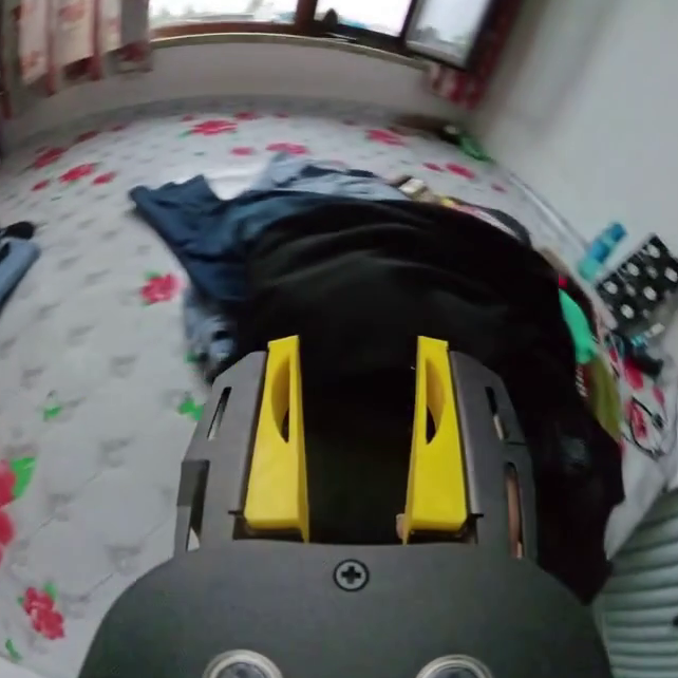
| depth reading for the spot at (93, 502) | 26.5cm |
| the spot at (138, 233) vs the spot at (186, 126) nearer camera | the spot at (138, 233) |
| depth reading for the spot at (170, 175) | 73.2cm |
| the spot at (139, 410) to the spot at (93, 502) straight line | 14.7cm |
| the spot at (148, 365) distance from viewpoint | 41.3cm |
